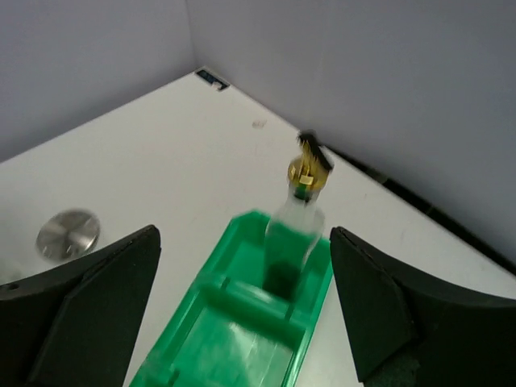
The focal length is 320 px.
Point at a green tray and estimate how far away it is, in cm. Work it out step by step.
Pixel: (231, 334)
Edge pixels: (185, 295), (308, 345)
Apparent span = √((308 - 185)² + (345 - 295)²) = 133 px
Physical span ≈ 17.7 cm
Depth = focal length × physical span / apparent span = 320 × 17.7 / 133 = 42.6 cm
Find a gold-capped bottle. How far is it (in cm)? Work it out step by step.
Pixel: (294, 230)
Edge pixels: (278, 209), (323, 224)
Apparent span = √((323 - 278)² + (224 - 209)²) = 47 px
Physical span ≈ 5.1 cm
Depth = focal length × physical span / apparent span = 320 × 5.1 / 47 = 34.7 cm
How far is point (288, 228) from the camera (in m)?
0.33
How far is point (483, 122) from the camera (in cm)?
45.7
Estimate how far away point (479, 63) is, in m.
0.42
